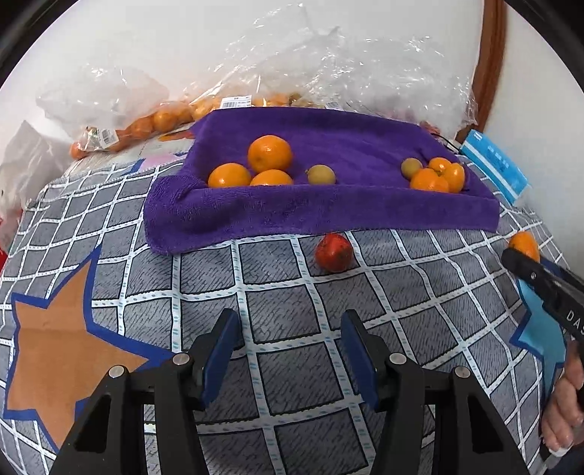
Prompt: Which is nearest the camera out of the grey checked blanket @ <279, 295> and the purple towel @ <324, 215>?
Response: the grey checked blanket

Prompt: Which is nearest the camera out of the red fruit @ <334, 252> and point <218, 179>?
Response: the red fruit @ <334, 252>

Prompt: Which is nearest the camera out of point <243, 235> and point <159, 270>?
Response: point <159, 270>

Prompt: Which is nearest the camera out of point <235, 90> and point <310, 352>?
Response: point <310, 352>

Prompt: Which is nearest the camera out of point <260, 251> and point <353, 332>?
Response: point <353, 332>

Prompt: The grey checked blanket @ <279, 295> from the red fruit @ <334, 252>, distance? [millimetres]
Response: around 41 mm

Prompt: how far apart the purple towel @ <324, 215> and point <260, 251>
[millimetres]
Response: around 50 mm

